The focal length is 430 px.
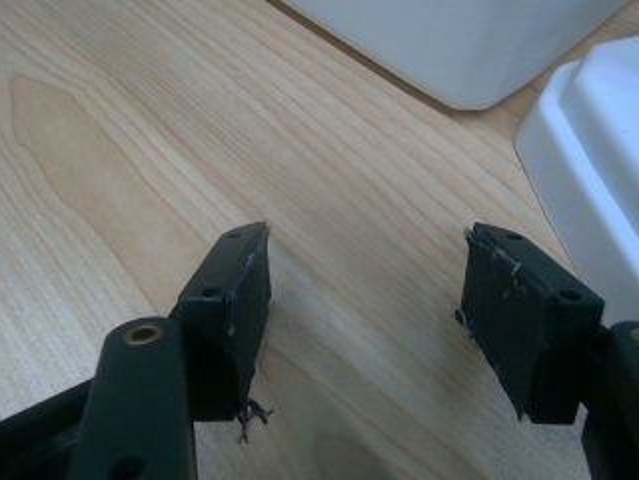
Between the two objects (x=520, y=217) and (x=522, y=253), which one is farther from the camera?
(x=520, y=217)

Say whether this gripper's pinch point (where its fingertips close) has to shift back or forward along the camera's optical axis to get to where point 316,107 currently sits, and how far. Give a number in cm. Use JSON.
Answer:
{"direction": "forward", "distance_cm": 3.1}

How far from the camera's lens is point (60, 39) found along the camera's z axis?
0.163m

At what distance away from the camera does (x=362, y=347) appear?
0.102 metres

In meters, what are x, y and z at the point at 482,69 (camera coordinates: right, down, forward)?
(0.045, -0.047, 0.119)

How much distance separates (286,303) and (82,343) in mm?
49

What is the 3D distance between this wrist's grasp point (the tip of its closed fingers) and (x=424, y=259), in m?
0.018

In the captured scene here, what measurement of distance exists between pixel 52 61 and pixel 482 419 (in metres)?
0.179

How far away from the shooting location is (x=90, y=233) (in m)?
0.119

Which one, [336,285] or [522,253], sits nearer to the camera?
[522,253]

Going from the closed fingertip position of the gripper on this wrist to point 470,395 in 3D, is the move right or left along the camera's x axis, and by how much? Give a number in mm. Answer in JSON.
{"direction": "right", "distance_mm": 24}

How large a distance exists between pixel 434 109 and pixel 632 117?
0.056 m

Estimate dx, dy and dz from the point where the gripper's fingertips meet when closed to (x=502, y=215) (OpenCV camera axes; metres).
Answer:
(0.041, -0.015, 0.009)

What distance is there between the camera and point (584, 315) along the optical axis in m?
0.066

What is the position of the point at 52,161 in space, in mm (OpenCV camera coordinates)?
(-81, -24, 132)

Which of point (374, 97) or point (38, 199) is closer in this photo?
point (38, 199)

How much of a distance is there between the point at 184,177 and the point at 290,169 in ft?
0.103

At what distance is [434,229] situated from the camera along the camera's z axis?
119 mm

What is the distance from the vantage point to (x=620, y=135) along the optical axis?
0.100 meters

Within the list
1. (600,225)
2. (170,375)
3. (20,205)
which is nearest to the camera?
(170,375)

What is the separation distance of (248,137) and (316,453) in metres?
0.092

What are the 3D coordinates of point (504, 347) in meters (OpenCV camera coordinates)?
(0.034, 0.019, 0.078)

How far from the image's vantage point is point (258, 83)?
0.490 feet

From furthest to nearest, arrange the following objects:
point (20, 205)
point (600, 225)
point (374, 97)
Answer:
point (374, 97), point (20, 205), point (600, 225)

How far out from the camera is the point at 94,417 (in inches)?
2.05

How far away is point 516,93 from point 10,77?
0.574ft

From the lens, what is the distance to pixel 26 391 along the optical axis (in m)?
0.097
